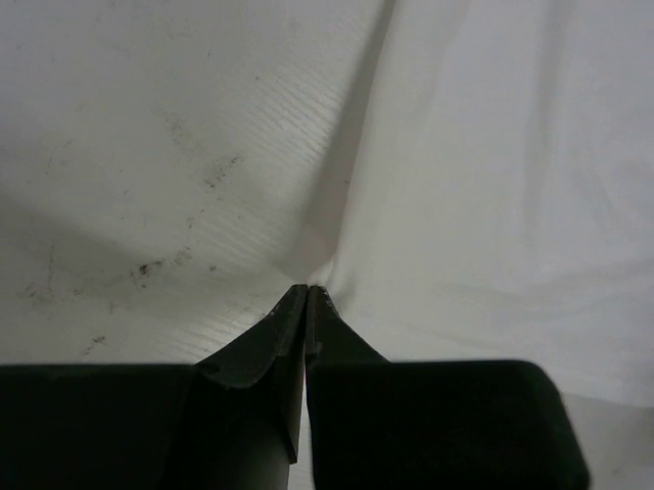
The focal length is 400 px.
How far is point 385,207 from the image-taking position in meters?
0.187

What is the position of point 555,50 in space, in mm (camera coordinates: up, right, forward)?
(101, 119, 199)

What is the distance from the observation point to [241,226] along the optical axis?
16.7 cm

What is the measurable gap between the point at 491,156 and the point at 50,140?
0.628ft

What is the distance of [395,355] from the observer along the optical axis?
0.684 feet

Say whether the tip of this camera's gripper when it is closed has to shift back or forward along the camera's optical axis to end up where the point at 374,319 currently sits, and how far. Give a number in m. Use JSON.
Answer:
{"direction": "forward", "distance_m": 0.049}

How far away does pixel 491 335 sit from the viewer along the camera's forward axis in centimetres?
22.7

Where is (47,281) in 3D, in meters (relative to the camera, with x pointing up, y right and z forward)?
(-0.011, -0.102, 0.148)

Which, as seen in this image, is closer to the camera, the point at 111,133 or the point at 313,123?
the point at 111,133

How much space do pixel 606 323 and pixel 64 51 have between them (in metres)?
0.324

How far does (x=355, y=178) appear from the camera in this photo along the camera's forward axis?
179 mm

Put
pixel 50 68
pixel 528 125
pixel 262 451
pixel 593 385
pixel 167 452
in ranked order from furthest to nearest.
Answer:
pixel 593 385 → pixel 528 125 → pixel 50 68 → pixel 262 451 → pixel 167 452

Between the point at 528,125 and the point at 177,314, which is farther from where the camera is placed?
the point at 528,125

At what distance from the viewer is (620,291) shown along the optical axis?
258 millimetres

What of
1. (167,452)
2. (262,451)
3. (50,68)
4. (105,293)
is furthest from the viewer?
(105,293)

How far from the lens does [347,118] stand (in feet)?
0.563

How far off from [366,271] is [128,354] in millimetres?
110

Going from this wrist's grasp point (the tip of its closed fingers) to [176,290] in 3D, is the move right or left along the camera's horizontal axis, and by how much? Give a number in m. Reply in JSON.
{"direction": "left", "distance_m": 0.054}

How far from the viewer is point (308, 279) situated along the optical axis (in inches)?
7.18

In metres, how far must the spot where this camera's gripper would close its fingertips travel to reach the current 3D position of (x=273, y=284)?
0.032

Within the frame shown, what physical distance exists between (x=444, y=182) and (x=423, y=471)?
0.182 metres

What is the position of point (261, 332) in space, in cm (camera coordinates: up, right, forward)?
(-2.0, -1.4, 9.7)

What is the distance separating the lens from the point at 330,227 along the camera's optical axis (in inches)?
7.10

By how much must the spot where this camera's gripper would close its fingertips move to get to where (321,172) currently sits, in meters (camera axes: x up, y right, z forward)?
(0.051, 0.006, 0.024)

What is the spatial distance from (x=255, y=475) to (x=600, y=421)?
318 millimetres

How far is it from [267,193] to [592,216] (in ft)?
0.640

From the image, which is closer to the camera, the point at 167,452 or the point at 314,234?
the point at 167,452
